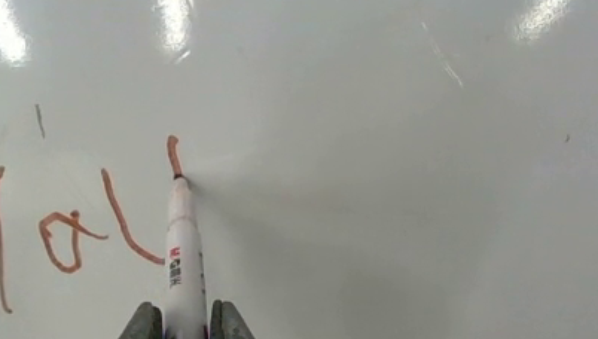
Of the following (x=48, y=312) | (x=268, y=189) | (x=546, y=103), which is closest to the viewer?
(x=546, y=103)

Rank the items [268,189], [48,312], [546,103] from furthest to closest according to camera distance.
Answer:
1. [48,312]
2. [268,189]
3. [546,103]

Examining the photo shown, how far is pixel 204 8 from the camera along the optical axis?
0.590ft

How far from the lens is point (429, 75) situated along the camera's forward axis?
0.585 ft

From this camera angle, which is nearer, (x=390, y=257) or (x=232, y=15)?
(x=232, y=15)

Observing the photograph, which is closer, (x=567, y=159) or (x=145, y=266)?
(x=567, y=159)

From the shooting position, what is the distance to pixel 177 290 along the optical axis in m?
0.138

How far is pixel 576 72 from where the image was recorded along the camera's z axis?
0.173 m

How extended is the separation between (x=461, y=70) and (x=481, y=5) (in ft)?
0.054

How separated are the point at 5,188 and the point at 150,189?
5.5 cm

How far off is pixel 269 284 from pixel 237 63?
0.073 m

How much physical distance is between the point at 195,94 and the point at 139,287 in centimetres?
7.4

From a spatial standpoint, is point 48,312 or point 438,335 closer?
point 438,335

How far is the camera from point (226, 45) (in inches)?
7.20

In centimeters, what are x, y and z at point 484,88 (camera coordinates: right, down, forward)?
(4.7, -2.1, 17.8)

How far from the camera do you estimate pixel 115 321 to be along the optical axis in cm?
22.6

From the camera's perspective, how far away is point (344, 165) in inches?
7.53

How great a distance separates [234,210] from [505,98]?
83 millimetres

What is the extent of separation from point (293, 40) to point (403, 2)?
0.098ft

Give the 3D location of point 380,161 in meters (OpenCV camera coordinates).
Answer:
(0.022, -0.002, 0.189)

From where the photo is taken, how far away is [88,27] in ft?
0.611

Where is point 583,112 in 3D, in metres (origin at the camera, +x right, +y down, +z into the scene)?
(0.071, -0.014, 0.176)

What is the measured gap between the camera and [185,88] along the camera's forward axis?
189mm
